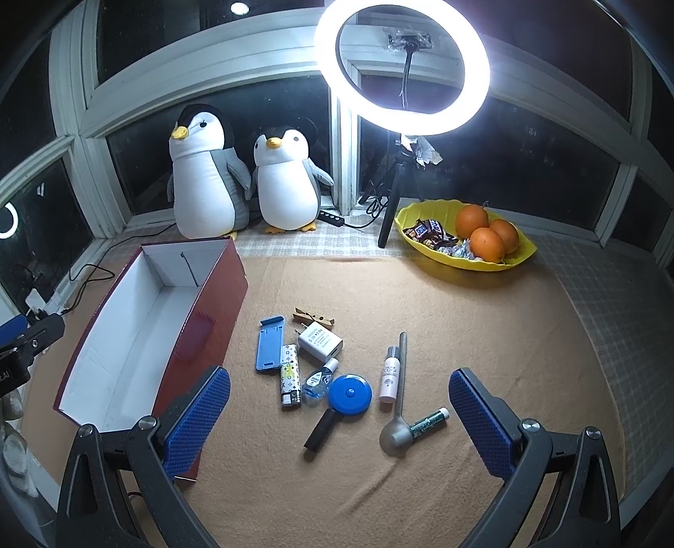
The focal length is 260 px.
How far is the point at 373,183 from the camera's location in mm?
477

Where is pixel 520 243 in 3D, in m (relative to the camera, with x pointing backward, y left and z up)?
(-0.446, -0.386, 0.105)

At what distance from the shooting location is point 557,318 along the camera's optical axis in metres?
0.357

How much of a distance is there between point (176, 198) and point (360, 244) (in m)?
0.404

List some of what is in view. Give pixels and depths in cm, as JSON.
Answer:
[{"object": "spoon", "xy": [398, 404], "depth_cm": 28.2}]

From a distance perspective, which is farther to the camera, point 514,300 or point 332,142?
point 332,142

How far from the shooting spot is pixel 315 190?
48.1 cm

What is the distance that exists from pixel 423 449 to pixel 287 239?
43.6cm

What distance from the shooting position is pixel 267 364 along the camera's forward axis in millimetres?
313

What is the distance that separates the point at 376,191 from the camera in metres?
0.483

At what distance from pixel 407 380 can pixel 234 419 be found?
0.219 m

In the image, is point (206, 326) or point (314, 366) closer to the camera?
point (206, 326)

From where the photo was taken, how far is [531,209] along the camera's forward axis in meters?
0.556

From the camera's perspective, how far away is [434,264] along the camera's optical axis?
1.482 feet

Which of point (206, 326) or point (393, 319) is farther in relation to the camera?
point (393, 319)

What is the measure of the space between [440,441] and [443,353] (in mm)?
122

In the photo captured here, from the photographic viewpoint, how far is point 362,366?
1.049 feet

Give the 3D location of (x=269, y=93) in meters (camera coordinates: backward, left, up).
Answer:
(-0.405, 0.139, 0.409)
